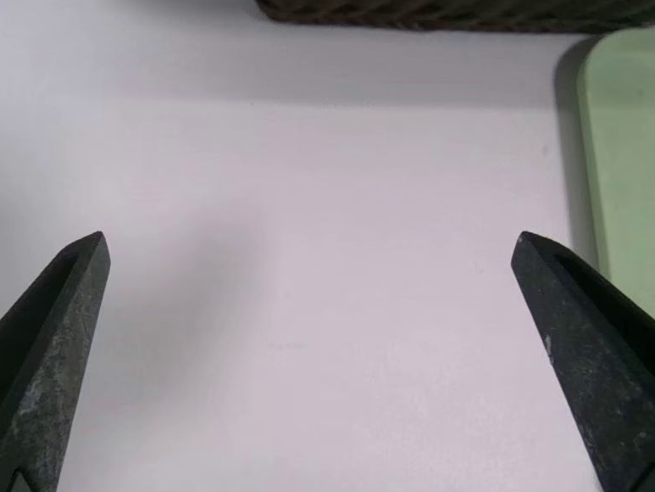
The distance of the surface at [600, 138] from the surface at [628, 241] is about 5 centimeters.
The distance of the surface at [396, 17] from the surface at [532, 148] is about 10 centimeters.
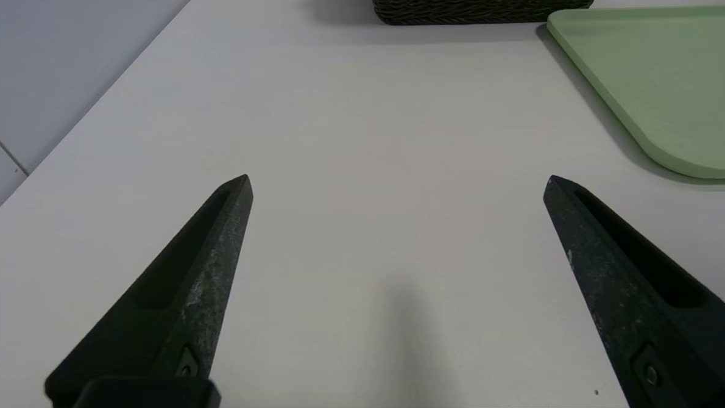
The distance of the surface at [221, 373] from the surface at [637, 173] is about 28 centimeters.
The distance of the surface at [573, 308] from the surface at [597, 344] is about 2 centimeters.
